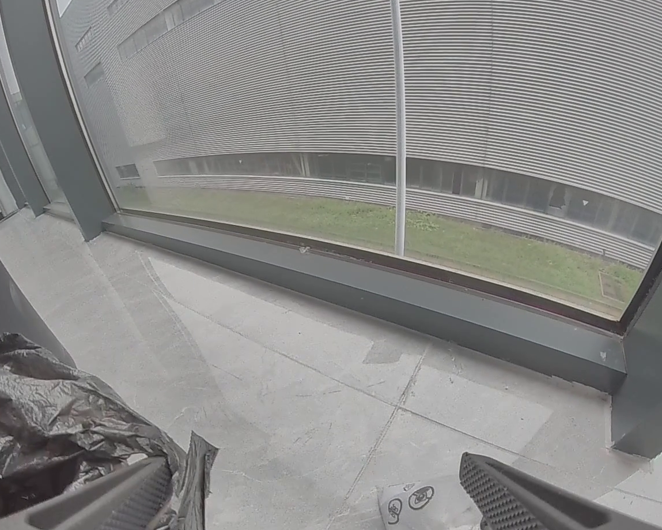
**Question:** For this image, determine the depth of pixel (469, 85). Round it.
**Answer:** Roughly 36 cm

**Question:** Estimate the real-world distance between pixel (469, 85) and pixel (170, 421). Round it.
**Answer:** Roughly 59 cm

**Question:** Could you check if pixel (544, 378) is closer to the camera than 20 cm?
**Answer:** Nope

